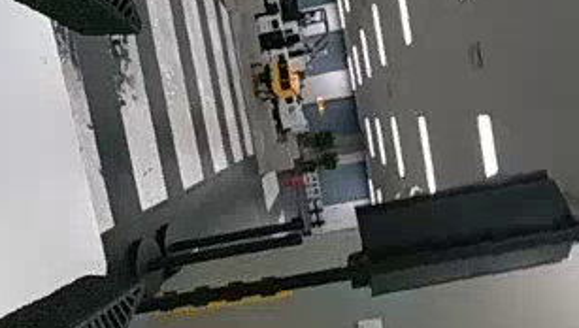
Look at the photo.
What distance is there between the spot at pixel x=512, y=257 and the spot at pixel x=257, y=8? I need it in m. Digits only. 5.87
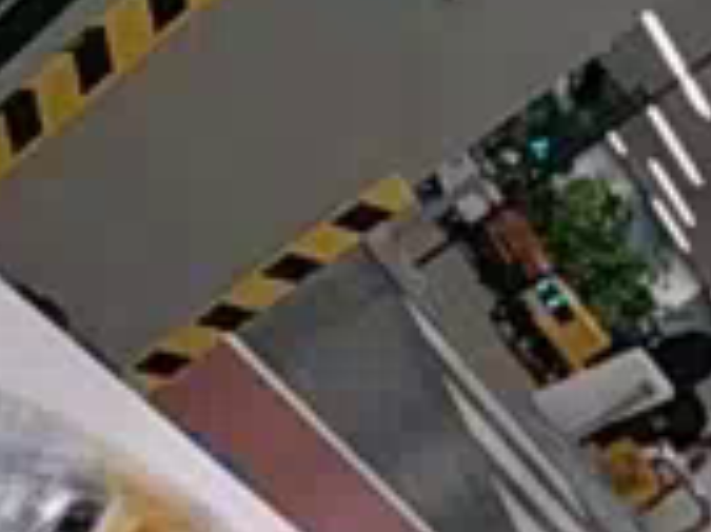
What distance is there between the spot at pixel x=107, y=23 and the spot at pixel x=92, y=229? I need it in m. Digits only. 0.44
